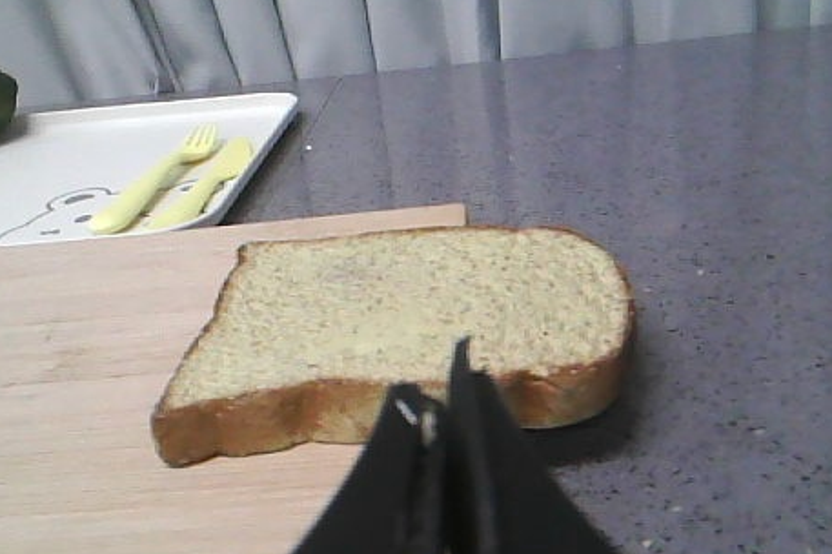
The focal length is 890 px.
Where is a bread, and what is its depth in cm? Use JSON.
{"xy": [319, 323], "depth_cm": 29.1}
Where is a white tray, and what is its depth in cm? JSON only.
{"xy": [28, 188], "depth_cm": 56.0}
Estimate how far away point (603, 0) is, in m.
0.736
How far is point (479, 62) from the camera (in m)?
0.763
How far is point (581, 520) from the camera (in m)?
0.080
